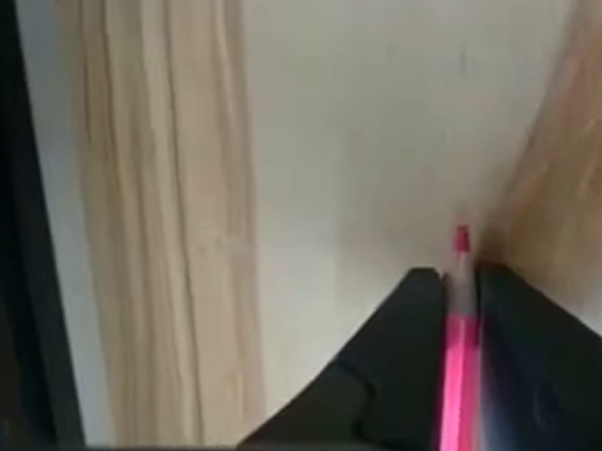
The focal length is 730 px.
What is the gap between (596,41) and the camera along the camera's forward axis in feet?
0.263

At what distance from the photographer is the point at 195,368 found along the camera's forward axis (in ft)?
0.400

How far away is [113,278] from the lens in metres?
0.119

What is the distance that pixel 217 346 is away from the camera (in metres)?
0.118

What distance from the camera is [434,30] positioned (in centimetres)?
8.6

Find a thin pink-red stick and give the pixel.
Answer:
(454, 377)

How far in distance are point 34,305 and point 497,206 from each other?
7.3 centimetres

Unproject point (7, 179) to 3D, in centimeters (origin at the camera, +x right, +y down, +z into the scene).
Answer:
(-4.2, -0.7, 11.2)

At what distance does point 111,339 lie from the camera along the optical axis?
0.410 ft

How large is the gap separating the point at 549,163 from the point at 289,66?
0.115ft

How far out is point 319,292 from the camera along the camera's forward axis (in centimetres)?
10.8

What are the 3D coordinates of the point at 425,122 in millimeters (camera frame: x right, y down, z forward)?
(16, -13, 91)

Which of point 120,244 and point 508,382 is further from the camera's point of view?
point 120,244

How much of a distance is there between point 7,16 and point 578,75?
76 mm

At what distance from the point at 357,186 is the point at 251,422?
4.7 cm

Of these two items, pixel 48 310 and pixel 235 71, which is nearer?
pixel 235 71

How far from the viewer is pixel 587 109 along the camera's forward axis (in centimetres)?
8.4

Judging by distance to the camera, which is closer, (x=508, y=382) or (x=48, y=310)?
(x=508, y=382)
